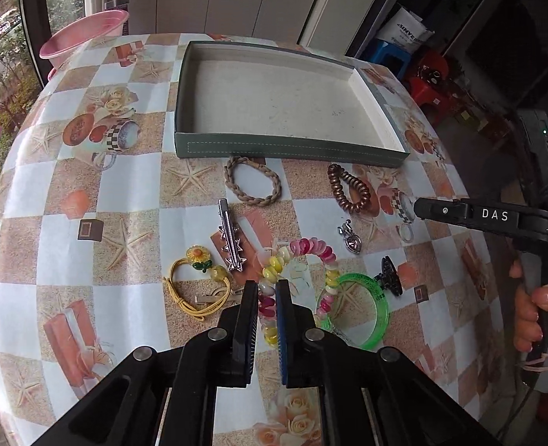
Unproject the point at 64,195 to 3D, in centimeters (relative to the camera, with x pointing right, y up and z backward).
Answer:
(-20.1, 2.7, -16.7)

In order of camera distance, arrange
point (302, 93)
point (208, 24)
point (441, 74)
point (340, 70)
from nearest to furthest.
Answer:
point (302, 93)
point (340, 70)
point (208, 24)
point (441, 74)

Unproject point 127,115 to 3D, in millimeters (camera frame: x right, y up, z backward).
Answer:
(-171, 128, -227)

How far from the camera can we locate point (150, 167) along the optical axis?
21.2 cm

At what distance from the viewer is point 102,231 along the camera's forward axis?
0.566ft

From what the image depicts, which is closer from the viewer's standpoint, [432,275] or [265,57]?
[432,275]

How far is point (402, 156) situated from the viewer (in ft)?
0.929

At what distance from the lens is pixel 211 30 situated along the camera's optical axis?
3.438 ft

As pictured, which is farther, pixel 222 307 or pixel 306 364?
pixel 222 307

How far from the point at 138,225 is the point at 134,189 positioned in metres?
0.037

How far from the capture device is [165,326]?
0.162 meters

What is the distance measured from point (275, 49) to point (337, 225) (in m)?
0.293

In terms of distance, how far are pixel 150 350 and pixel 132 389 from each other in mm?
17

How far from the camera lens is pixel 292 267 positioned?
21.2 cm

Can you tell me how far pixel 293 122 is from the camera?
0.932 feet

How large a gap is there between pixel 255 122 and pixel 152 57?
22.7 cm

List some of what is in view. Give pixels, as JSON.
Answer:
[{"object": "pink-and-yellow coil bracelet", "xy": [314, 249]}]

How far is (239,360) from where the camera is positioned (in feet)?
0.214
